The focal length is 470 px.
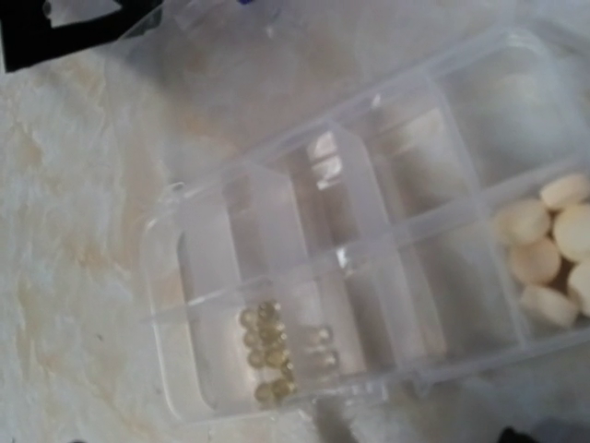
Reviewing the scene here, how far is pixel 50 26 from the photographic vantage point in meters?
0.171

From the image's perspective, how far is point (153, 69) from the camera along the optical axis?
0.606ft

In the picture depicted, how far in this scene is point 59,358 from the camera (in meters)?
0.191

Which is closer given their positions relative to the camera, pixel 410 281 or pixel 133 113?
pixel 410 281

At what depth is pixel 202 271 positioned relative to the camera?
0.152 m

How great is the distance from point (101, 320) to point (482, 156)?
150 millimetres

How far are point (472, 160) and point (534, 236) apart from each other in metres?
0.024

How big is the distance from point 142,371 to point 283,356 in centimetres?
6.1

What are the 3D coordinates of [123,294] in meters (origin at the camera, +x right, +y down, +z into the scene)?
(-0.064, 0.028, 0.172)

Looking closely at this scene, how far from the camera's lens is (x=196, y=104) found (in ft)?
0.544

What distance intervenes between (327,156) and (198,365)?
77 millimetres

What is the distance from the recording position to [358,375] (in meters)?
0.117

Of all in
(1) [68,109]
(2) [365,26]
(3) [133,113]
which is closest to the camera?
(2) [365,26]

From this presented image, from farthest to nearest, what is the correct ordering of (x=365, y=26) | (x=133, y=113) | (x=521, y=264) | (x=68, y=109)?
(x=68, y=109), (x=133, y=113), (x=365, y=26), (x=521, y=264)

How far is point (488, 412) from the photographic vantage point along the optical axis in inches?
3.88

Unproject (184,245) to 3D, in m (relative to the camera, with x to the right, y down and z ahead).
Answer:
(-0.036, 0.008, 0.158)

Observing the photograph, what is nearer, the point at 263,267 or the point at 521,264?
the point at 521,264

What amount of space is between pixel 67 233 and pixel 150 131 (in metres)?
0.065

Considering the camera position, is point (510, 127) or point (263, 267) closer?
point (510, 127)

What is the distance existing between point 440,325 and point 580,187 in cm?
4.5

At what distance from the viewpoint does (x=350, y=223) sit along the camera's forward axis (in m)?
0.126

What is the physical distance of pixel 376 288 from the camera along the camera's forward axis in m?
0.119

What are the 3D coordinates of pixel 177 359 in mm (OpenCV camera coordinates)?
(-38, 46, 152)
